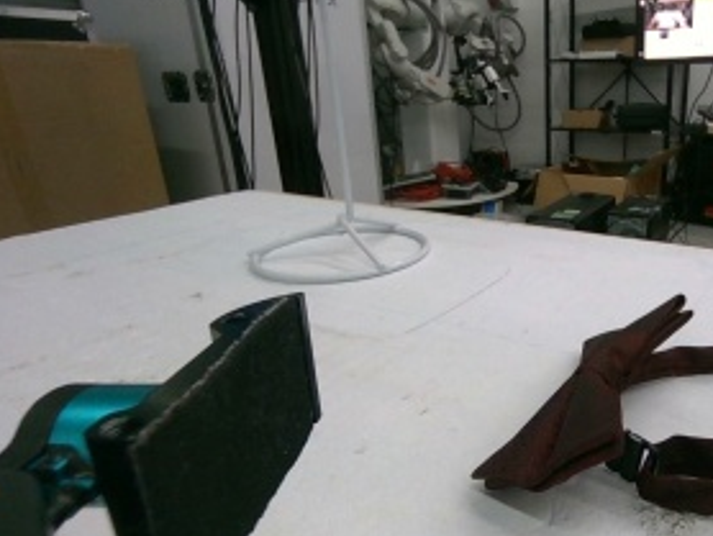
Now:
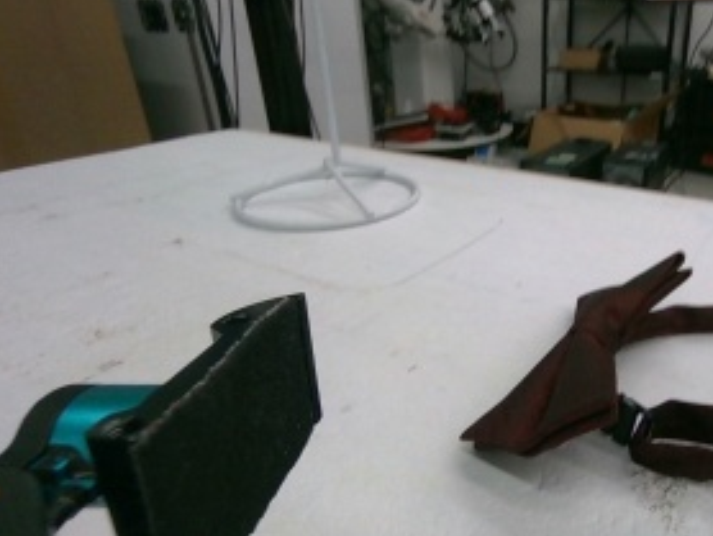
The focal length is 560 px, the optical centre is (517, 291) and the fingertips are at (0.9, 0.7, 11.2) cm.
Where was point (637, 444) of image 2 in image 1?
[644, 480]
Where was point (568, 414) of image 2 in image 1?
[575, 448]
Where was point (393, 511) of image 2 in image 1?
out of view
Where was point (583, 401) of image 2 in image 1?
[589, 435]
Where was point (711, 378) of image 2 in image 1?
out of view
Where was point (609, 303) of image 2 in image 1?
[613, 344]
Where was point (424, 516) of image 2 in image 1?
out of view
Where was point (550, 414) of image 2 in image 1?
[558, 449]
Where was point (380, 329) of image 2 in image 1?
[393, 375]
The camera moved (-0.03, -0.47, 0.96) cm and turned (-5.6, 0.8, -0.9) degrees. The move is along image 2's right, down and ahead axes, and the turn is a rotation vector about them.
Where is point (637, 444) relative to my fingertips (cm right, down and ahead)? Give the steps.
In image 1: (644, 480)
Lens distortion: small
Without the rotation = (644, 480) rotated by (5.6, -0.8, 0.9) degrees = (630, 422)
Disparity in y = 422 - 444 = -22 px
Pixels from centre = 422 - 291 = 131 px
Depth = (focal length × move down - pixels from centre × move ahead) / disparity = (560 × (-0.47) - 131 × 0.96) / (-22) = (-263.2 - 125.76) / (-22) = -388.96 / (-22) = 17.7 cm
Right of the camera = (x - centre x) × depth / focal length = (637 - 517) × 17.7 / 560 = 3.8 cm
Down from the camera = (y - centre y) × depth / focal length = (444 - 291) × 17.7 / 560 = 4.8 cm
From the fingertips = (right, down, depth) - fingertips = (3.8, 4.8, 17.7) - (0.9, 0.7, 11.2) = (2.9, 4.1, 6.5) cm
Would closing now pinch that exact spot? no
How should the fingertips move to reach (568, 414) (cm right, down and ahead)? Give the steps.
In image 1: (575, 448)
Lens distortion: small
Without the rotation = (575, 448) rotated by (5.6, -0.8, 0.9) degrees = (564, 391)
Disparity in y = 391 - 414 = -23 px
Pixels from centre = 391 - 291 = 100 px
Depth = (focal length × move down - pixels from centre × move ahead) / disparity = (560 × (-0.47) - 100 × 0.96) / (-23) = (-263.2 - 96) / (-23) = -359.2 / (-23) = 15.6 cm
Right of the camera = (x - centre x) × depth / focal length = (568 - 517) × 15.6 / 560 = 1.4 cm
Down from the camera = (y - centre y) × depth / focal length = (414 - 291) × 15.6 / 560 = 3.4 cm
From the fingertips = (right, down, depth) - fingertips = (1.4, 3.4, 15.6) - (0.9, 0.7, 11.2) = (0.5, 2.7, 4.4) cm
Would closing now pinch that exact spot? no
